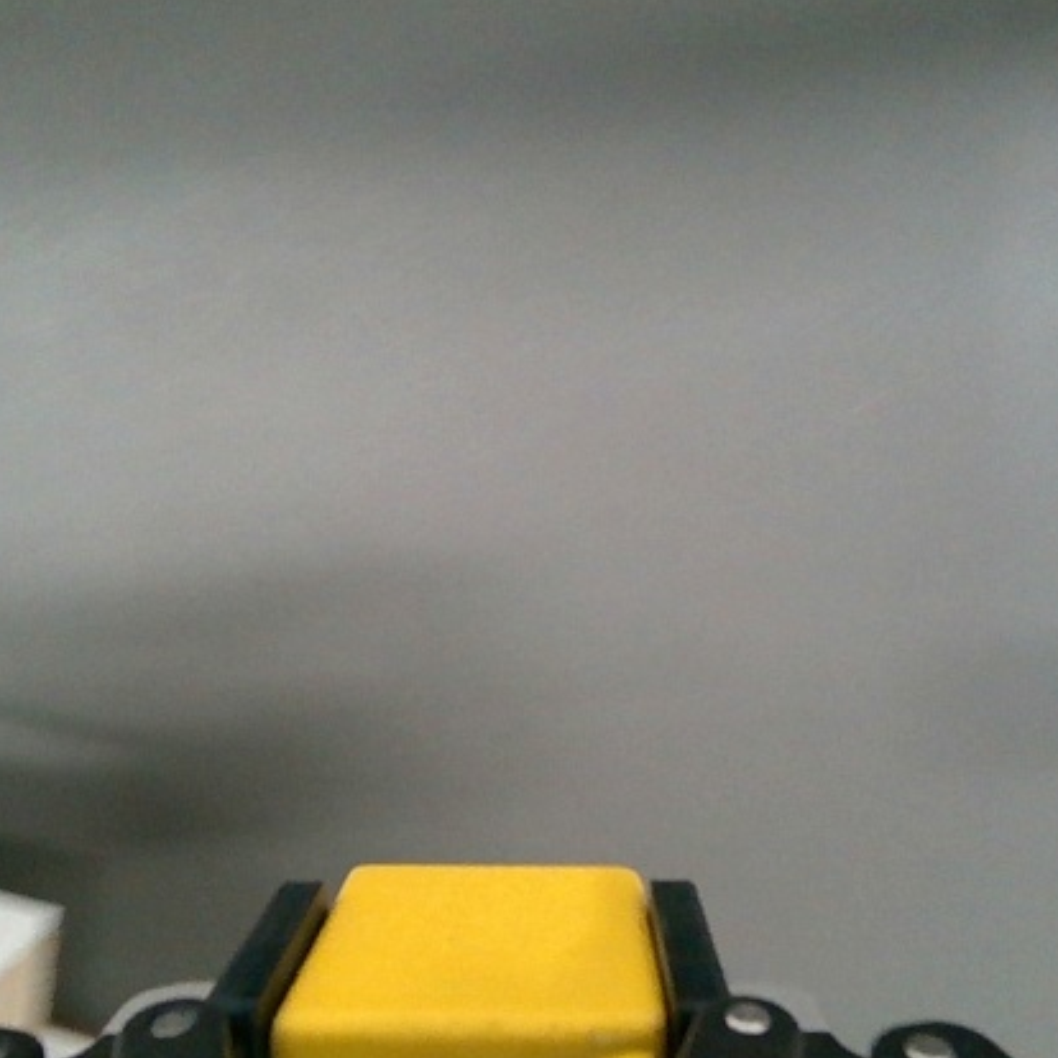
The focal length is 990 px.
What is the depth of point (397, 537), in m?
0.48
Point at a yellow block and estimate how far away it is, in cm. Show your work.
Pixel: (468, 1026)
Edges: (274, 1036), (663, 1036)
Size in pixels = 663 - 274 = 389 px
Actual size ~ 4.6 cm
Depth = focal length * actual size / size in pixels = 990 * 4.6 / 389 = 11.7 cm
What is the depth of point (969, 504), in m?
0.45
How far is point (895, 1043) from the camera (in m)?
0.11
